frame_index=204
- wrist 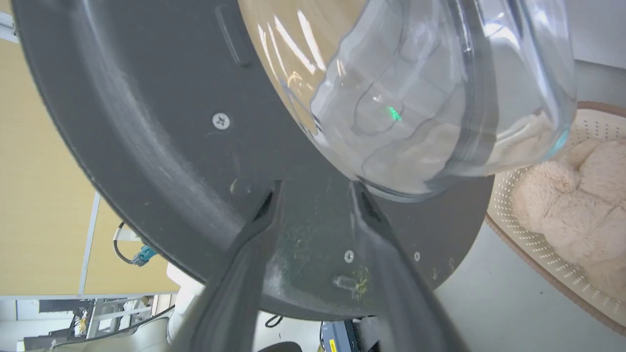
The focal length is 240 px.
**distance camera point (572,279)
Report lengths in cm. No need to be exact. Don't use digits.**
thirty-two centimetres

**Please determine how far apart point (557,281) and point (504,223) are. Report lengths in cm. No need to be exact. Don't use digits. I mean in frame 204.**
eleven centimetres

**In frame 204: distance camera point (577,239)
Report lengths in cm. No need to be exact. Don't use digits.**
thirty-three centimetres

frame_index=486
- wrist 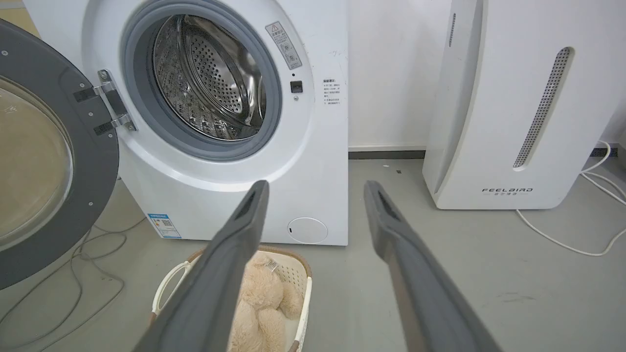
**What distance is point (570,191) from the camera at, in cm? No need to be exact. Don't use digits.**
eighty centimetres

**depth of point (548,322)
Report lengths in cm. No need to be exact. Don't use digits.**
fifty centimetres

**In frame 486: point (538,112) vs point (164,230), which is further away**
point (164,230)

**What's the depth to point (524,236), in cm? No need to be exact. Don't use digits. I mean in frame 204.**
thirty-seven centimetres

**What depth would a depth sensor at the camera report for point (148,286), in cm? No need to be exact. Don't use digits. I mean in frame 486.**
sixty-seven centimetres

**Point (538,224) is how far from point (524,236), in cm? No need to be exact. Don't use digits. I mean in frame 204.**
three centimetres

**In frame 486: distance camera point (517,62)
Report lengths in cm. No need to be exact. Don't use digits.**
fifty centimetres

